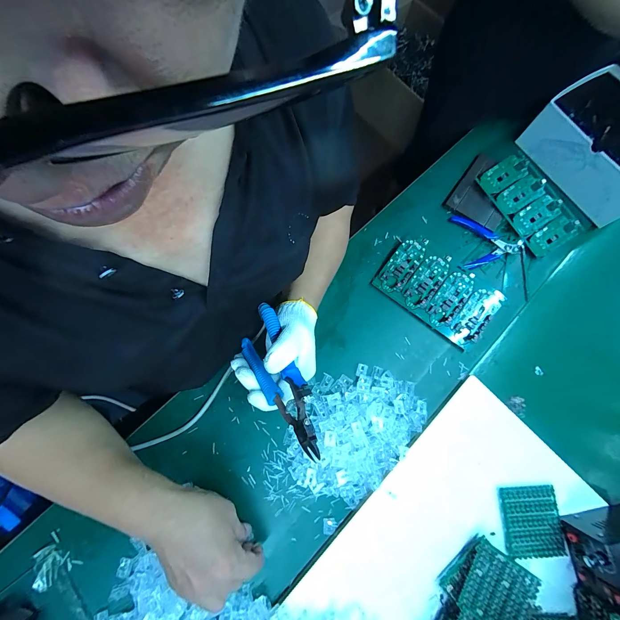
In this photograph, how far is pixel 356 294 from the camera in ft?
1.589

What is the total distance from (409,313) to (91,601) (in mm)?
580

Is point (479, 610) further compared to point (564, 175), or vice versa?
point (564, 175)

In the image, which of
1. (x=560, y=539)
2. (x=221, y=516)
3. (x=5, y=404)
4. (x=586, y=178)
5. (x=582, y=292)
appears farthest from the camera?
(x=582, y=292)

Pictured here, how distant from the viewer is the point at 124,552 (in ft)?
1.259

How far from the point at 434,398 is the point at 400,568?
237 mm

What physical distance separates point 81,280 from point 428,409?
17.79 inches

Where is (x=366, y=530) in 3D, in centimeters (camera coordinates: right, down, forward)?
(8.3, 32.4, 42.6)

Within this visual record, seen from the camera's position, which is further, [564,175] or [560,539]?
[564,175]

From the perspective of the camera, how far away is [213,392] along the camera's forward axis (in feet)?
1.442

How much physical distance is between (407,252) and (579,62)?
363 millimetres

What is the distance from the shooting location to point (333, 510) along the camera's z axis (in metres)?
0.408

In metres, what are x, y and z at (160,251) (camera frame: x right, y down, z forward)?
(-0.115, -0.045, 0.223)

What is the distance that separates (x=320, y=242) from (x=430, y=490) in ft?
1.349

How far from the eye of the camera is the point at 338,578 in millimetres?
395

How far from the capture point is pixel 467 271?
473mm

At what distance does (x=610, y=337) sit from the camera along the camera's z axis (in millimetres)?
666

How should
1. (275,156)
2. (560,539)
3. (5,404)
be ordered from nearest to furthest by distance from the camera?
(275,156) < (5,404) < (560,539)

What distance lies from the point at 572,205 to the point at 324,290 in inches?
19.13

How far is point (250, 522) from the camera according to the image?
1.313 feet

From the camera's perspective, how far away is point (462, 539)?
409mm

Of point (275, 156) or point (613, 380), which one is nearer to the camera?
point (275, 156)

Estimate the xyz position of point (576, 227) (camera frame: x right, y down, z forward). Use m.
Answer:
(0.459, -0.142, 0.500)
